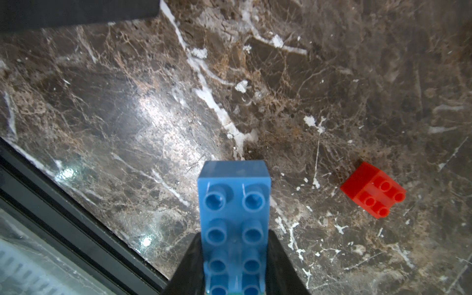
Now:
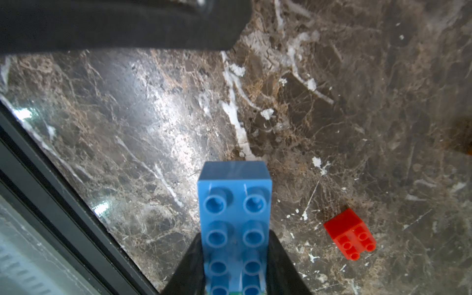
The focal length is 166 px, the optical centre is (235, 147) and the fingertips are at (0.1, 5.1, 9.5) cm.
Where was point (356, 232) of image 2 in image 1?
[376, 183]
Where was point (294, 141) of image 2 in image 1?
[278, 107]
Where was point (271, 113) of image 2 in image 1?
[246, 84]
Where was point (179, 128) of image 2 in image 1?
[163, 128]
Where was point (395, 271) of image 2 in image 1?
[448, 223]
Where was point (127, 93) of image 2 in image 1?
[110, 109]
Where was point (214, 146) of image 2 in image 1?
[201, 136]
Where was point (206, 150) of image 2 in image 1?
[194, 141]
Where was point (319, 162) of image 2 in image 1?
[313, 120]
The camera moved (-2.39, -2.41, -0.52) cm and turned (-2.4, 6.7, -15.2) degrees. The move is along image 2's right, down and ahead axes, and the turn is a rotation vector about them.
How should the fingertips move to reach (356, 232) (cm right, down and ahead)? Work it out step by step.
Match in image 1: (376, 183)
Lens distortion: small, but non-square pixels can throw off triangulation
Depth: about 15.3 cm
Right of the camera: about 11.2 cm
Down from the camera: about 7.4 cm
Offset = (right, down, depth) - fingertips = (11.2, 7.4, 15.3) - (0.1, 5.1, 9.5) = (11.1, 2.3, 5.8) cm
If I closed now, would that point be between the fingertips? no
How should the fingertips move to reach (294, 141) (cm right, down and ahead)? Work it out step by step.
Match in image 1: (278, 107)
Lens distortion: small
With the camera's turn undone = (278, 107) rotated by (2.4, -6.7, 15.2) degrees = (268, 111)
Shift in y = 111 - 141 = -30 px
Pixels from centre = 111 - 147 = -36 px
Depth = (focal length * move down - pixels from centre * move ahead) / shift = (166 * (-2.41) - (-36) * (-0.52)) / (-30) = (-400.06 - 18.72) / (-30) = -418.78 / (-30) = 14.0 cm
Right of the camera = (x - centre x) * depth / focal length = (294 - 235) * 14.0 / 166 = 5.0 cm
Down from the camera = (y - centre y) * depth / focal length = (141 - 147) * 14.0 / 166 = -0.5 cm
Offset = (right, down, depth) - fingertips = (5.0, -0.5, 14.0) - (0.1, 5.1, 9.5) = (4.9, -5.6, 4.5) cm
If I closed now, would that point be between the fingertips? no
